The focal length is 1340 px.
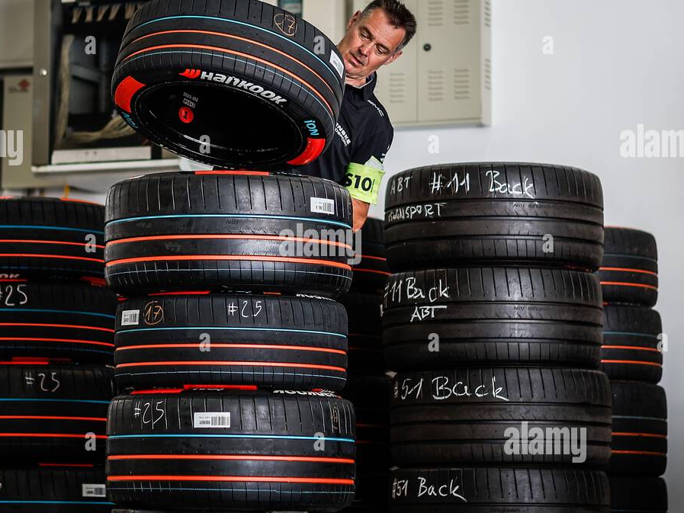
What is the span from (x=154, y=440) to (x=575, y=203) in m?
1.69

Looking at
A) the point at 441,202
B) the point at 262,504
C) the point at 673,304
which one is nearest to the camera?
the point at 262,504

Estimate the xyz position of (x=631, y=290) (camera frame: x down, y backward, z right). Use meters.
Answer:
(0.15, -5.79, 1.25)

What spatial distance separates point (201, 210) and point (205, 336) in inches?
14.6

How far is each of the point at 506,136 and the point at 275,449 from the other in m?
3.52

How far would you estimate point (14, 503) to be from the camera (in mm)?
4896

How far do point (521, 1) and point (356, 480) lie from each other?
3.09 m

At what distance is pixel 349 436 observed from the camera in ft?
13.4

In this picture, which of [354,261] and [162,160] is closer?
[354,261]

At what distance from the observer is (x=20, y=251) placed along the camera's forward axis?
5.06 m

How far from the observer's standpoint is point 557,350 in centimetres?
452

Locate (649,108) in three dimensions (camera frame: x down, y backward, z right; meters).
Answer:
(-0.74, -6.73, 1.53)

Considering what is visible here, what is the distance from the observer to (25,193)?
7.99 metres

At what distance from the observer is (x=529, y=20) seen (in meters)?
7.02

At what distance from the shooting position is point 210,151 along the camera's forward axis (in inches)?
173

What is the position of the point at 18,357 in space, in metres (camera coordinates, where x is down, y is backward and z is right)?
(0.38, -5.08, -1.23)

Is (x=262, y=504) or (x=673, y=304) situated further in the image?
(x=673, y=304)

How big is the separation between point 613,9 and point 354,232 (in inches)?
101

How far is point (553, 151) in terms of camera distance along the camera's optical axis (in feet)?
22.6

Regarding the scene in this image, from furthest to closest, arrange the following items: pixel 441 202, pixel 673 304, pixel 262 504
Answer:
1. pixel 673 304
2. pixel 441 202
3. pixel 262 504

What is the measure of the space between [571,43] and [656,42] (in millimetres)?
429

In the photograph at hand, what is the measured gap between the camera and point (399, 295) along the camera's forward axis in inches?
184

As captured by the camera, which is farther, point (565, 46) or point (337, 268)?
point (565, 46)
